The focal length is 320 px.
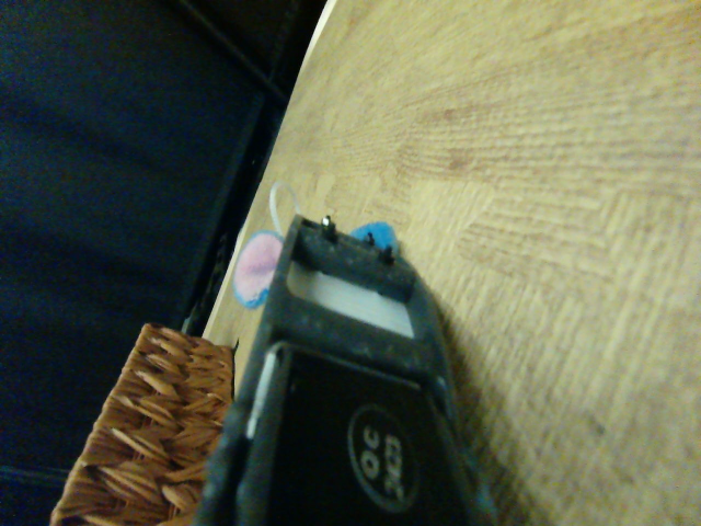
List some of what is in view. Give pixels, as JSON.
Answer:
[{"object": "blue toy", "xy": [375, 232]}]

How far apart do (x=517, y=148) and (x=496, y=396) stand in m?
0.060

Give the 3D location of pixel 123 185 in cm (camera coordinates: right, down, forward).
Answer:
(-38.9, -10.3, 70.0)

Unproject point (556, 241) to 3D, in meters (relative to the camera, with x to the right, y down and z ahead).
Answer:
(0.050, 0.001, 0.066)

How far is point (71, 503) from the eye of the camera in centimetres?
14.7

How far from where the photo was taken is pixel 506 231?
0.255 feet

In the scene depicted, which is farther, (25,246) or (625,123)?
(25,246)

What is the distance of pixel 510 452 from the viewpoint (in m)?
0.060

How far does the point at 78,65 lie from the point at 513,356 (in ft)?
2.705

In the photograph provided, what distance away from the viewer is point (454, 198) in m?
0.099

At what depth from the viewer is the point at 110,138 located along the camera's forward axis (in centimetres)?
68.0

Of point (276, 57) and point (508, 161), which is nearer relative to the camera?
point (508, 161)

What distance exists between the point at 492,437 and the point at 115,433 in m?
0.206

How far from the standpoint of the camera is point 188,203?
756mm

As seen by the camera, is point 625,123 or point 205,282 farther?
point 205,282

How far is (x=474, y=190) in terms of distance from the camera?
0.093 meters

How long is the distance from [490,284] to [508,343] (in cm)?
1.4

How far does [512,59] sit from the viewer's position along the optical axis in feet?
0.323
